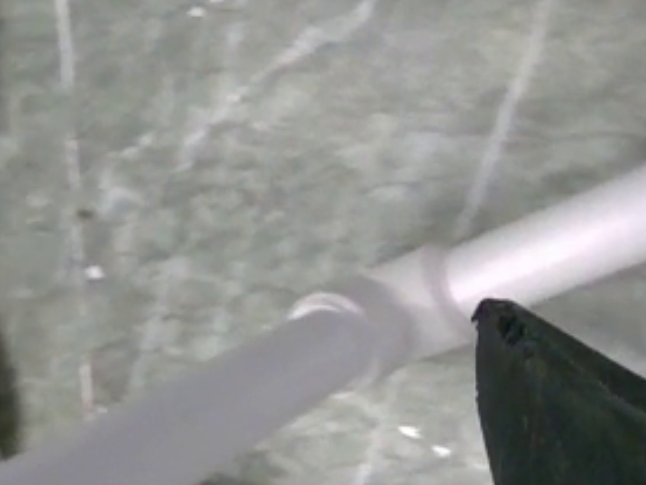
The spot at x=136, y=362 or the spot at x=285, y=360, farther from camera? The spot at x=136, y=362.
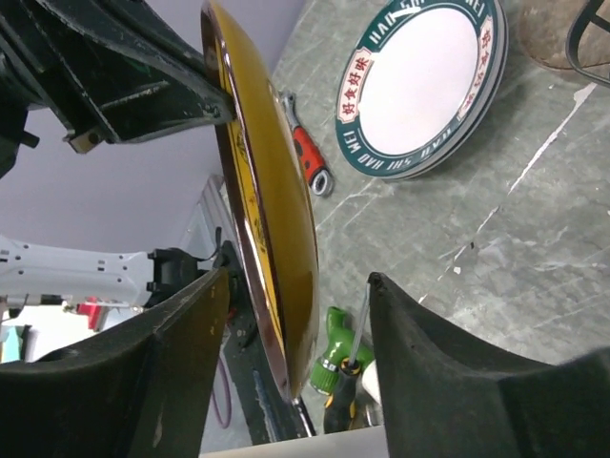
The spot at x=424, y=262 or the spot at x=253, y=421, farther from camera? The spot at x=253, y=421.
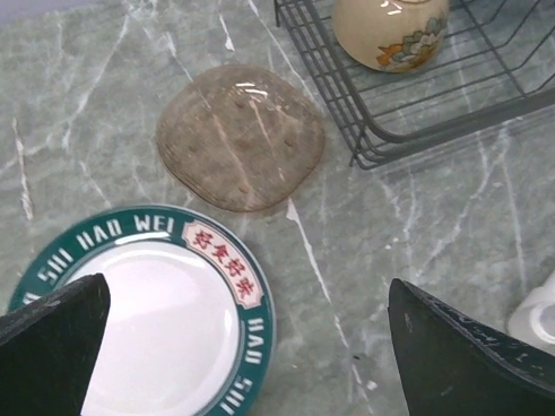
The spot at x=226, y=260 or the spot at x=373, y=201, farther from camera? The spot at x=373, y=201.
